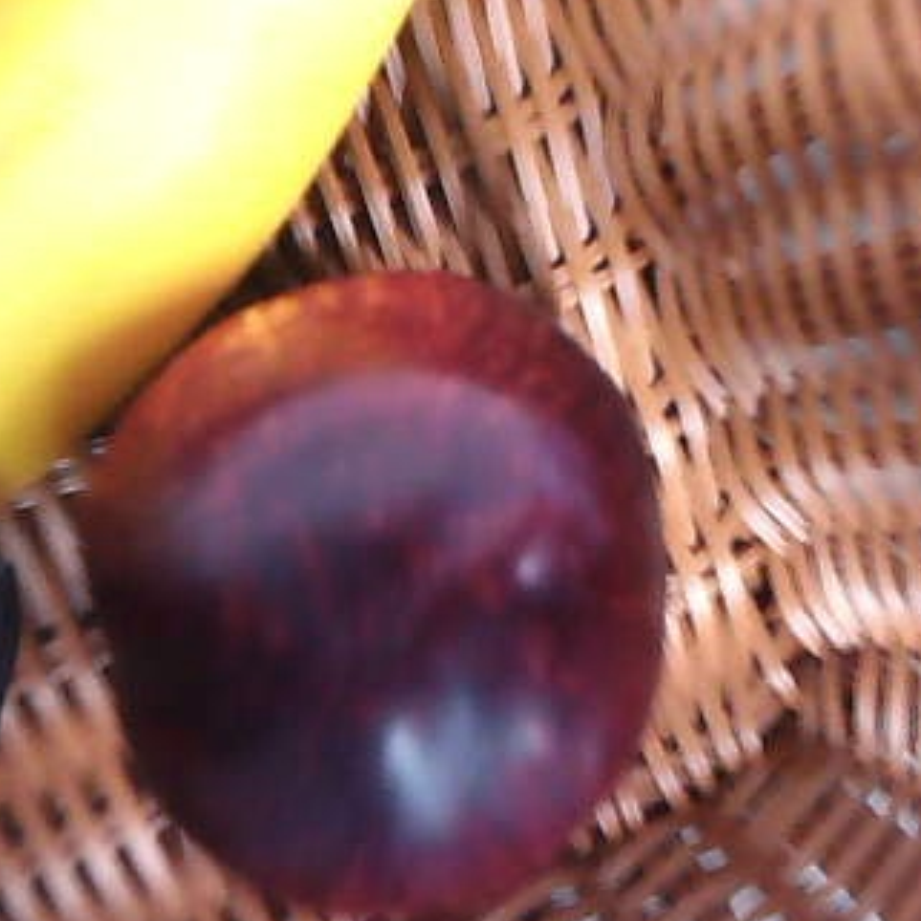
**Is the banana leftwards compared to the claw?**
Yes.

**tell me up or down in the wrist image to point at the banana**
In the picture, up.

**How far in front of the end effector tip, along its axis, is the banana?**
It's 0.4 in.

**Exercise: find the lateral displacement from the fingertips to the plum.**
Around 0.4 in left.

